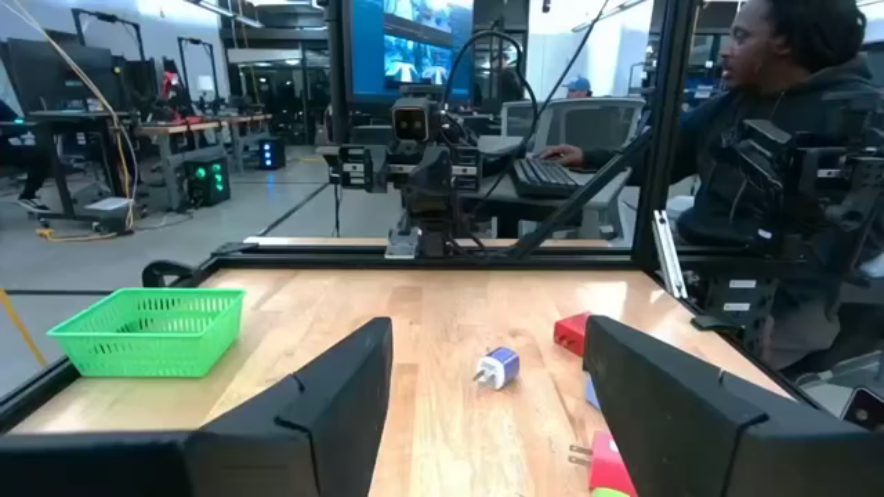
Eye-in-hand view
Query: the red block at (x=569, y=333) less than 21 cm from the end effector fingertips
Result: No
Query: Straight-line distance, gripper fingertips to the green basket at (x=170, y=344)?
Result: 42.8 cm
